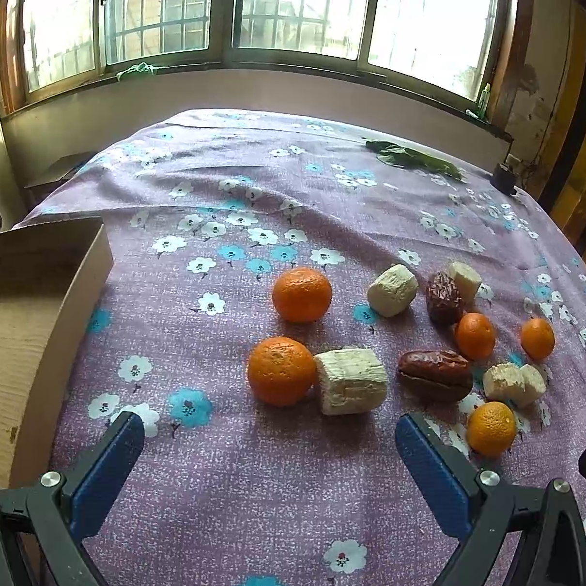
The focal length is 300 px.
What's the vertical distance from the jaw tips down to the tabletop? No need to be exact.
23 mm
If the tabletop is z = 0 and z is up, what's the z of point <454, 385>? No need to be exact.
20 mm
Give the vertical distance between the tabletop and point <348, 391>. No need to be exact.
25 mm
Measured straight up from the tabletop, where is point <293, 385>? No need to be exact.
20 mm
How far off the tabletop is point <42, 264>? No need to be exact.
16 mm
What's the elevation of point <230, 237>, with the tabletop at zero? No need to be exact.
0 mm
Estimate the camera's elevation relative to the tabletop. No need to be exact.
147 mm
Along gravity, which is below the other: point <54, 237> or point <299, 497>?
Point <299, 497>
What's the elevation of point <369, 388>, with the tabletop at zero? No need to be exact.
26 mm
